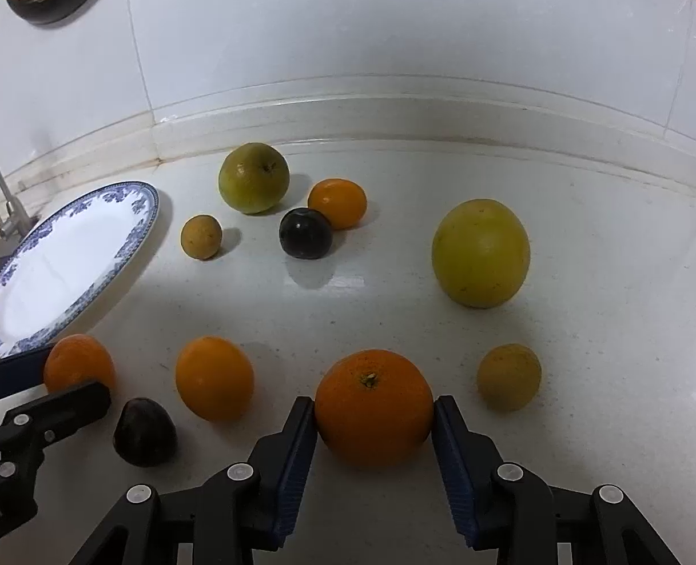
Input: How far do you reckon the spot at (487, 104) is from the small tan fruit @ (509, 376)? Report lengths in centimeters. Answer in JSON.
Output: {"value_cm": 27.0}
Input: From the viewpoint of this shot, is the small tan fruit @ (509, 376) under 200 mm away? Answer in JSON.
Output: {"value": true}
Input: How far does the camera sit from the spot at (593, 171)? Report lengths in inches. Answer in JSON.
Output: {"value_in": 10.9}
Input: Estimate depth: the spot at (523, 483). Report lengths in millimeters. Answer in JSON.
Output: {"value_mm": 63}
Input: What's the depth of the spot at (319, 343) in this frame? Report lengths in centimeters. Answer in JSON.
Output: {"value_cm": 15.9}
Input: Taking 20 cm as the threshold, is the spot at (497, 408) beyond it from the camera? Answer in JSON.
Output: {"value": false}
